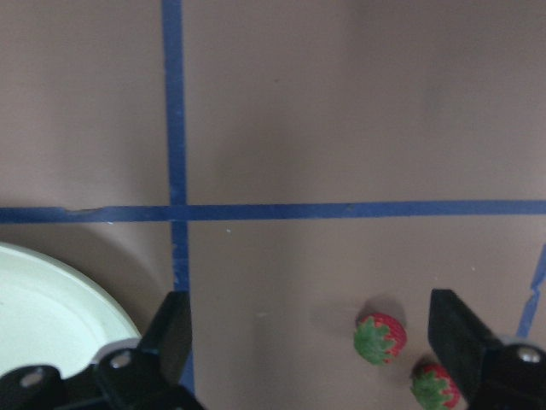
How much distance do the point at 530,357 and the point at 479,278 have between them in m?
0.18

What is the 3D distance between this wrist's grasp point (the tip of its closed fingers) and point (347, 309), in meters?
0.12

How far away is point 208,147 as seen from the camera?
8.59 inches

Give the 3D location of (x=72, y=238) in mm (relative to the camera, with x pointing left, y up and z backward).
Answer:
(118, -20, -228)

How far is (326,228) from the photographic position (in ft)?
0.80

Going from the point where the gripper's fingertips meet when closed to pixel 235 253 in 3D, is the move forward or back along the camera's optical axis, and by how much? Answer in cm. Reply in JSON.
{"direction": "forward", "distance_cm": 8.3}

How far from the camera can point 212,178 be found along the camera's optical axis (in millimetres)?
225

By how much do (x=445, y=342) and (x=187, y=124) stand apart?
6.25 inches

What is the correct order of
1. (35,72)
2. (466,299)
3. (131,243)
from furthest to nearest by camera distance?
(466,299) → (131,243) → (35,72)

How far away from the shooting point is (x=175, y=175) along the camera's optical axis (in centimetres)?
22.2

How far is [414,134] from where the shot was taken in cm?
22.7

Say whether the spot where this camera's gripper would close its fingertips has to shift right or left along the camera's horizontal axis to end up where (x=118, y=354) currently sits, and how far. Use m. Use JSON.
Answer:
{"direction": "left", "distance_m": 0.052}

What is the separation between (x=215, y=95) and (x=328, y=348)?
18.3 centimetres

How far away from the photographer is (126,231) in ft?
0.76

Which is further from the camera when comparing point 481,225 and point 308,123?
point 481,225

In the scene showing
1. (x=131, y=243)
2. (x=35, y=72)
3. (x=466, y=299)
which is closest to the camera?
(x=35, y=72)

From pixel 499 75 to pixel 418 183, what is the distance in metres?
0.07

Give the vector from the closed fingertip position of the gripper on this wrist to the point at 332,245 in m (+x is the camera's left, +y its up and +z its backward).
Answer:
(-0.021, 0.013, -0.088)

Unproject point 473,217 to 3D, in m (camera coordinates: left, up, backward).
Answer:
(-0.121, -0.008, -0.249)

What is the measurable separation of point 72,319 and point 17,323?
1.29 inches

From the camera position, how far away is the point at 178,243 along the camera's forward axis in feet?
0.78

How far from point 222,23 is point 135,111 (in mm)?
63

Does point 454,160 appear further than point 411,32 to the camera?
Yes

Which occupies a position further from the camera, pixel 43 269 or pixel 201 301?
pixel 201 301

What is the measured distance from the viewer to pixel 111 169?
217 millimetres

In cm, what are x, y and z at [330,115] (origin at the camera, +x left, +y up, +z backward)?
(-2.8, 4.8, -21.8)

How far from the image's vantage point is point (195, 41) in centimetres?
19.9
